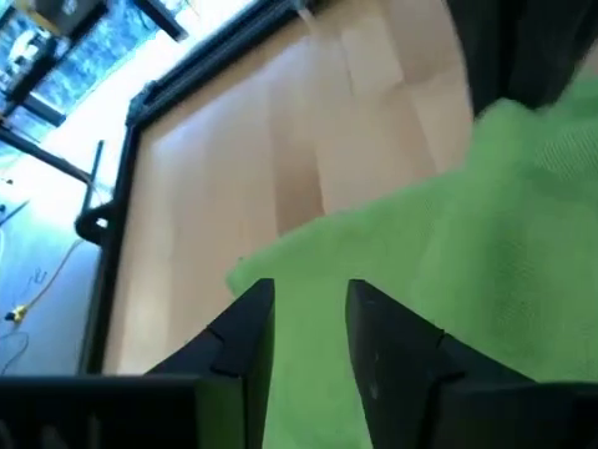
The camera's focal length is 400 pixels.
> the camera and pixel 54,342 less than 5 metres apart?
yes
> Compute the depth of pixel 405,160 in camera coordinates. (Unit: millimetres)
around 314 millimetres
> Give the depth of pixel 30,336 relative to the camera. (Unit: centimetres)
around 246.0 centimetres
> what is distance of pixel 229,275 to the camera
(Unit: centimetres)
around 37.0 centimetres
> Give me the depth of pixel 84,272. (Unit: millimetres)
around 2415 millimetres
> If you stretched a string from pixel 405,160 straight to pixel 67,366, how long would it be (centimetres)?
around 232.4 centimetres
